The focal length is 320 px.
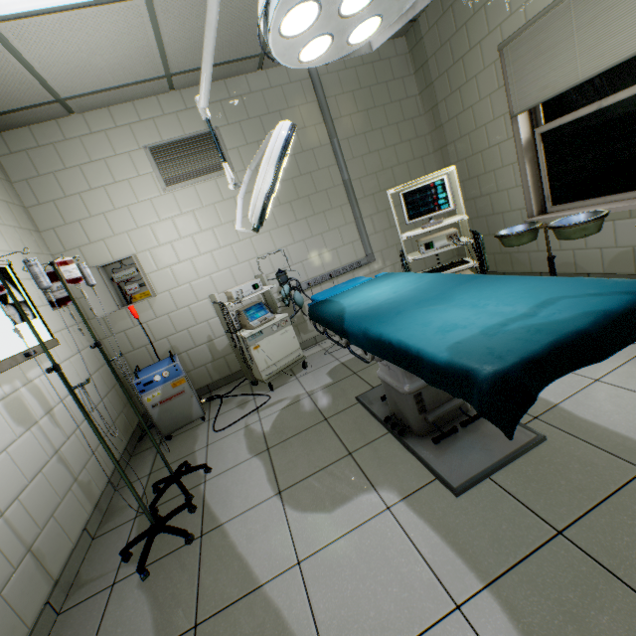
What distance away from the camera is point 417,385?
1865 millimetres

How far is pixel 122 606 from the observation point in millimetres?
1615

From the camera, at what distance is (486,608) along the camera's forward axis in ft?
3.66

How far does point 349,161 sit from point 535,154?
6.72 feet

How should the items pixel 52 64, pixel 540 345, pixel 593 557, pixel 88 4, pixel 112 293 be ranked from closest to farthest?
pixel 540 345
pixel 593 557
pixel 88 4
pixel 52 64
pixel 112 293

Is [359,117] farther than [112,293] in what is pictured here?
Yes

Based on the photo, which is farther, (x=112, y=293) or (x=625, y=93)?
(x=112, y=293)

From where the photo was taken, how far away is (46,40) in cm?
228

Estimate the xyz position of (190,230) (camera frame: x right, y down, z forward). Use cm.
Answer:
(-148, -102, 370)

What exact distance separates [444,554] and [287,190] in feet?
12.4

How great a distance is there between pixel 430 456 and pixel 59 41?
380 cm

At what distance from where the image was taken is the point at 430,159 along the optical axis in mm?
4457

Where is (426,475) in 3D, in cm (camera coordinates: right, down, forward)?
(59, 85, 172)

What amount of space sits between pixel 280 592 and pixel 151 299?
322cm

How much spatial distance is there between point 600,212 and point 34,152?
203 inches

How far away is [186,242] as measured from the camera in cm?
370

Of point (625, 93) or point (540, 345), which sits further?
point (625, 93)

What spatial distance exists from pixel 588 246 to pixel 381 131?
2.75m

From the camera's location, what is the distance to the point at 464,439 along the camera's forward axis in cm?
182

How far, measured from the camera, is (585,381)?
1.97 metres

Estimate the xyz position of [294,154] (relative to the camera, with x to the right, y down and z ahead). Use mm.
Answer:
(-287, -2010, 3910)

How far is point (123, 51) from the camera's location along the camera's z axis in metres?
2.63

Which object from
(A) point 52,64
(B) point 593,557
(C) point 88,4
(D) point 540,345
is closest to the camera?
(D) point 540,345
